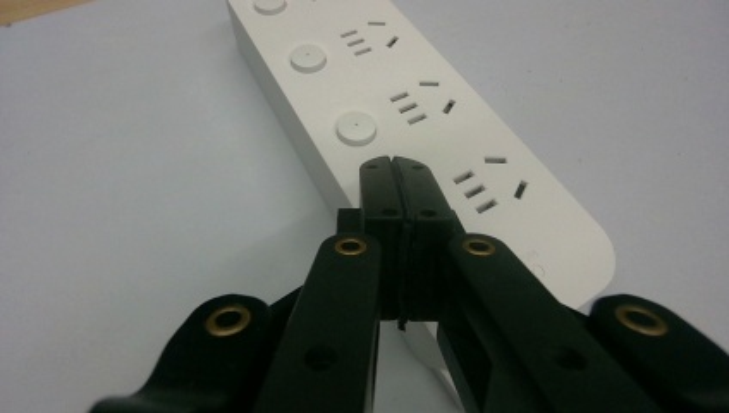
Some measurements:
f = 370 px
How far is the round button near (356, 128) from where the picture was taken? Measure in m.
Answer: 0.139 meters
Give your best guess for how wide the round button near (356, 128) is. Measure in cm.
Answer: 1.4 centimeters
